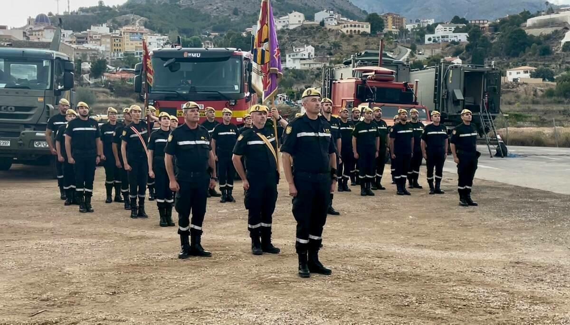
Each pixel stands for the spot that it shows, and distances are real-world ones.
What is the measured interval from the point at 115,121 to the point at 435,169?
7144 millimetres

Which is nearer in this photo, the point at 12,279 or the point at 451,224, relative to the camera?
the point at 12,279

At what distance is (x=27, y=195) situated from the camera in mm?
14617

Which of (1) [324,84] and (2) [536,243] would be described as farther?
(1) [324,84]

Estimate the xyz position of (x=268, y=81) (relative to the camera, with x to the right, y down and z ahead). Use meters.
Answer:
(-0.26, -1.27, 10.35)

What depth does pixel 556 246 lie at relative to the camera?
29.1ft

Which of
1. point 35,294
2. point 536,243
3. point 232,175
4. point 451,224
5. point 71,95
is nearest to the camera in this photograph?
point 35,294

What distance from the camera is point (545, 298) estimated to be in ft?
20.4

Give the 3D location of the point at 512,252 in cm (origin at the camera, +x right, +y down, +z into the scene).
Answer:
(291, 115, 848)

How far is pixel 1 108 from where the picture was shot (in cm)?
1681

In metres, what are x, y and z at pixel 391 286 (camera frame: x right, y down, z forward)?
(1.06, 1.24, 6.61)

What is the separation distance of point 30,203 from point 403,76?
18421 mm

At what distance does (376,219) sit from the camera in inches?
452

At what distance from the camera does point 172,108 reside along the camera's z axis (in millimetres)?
15859

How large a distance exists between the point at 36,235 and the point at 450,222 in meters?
6.52

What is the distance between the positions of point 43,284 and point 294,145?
9.64 feet

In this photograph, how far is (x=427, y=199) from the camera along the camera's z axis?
559 inches

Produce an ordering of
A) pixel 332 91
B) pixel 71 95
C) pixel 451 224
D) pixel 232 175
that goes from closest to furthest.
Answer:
pixel 451 224 < pixel 232 175 < pixel 71 95 < pixel 332 91

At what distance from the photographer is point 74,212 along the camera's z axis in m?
12.3

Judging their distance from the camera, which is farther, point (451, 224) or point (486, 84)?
point (486, 84)

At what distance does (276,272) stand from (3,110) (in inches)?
478

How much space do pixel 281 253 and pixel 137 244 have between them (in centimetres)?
202

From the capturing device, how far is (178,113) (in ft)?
51.8
